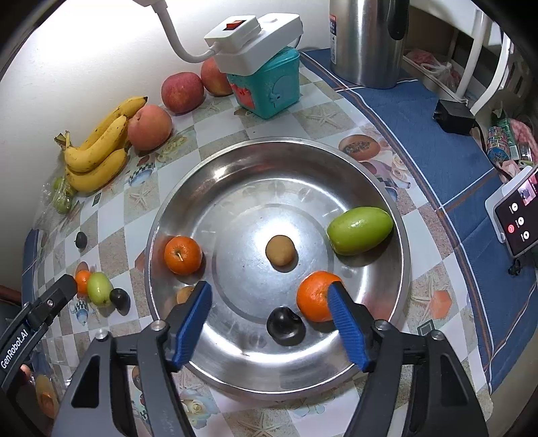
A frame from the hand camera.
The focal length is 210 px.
Of the matte tan round fruit near (281, 251) and the smooth green oval fruit near (361, 228), the narrower object in reality is the matte tan round fruit.
The matte tan round fruit near (281, 251) is offset from the green apple near (100, 287), in the camera's directions, by 8.2 in right, 2.0 in up and 0.5 in back.
Carrying the green apple to the smooth green oval fruit near (361, 228) means a horizontal move to the right in the frame.
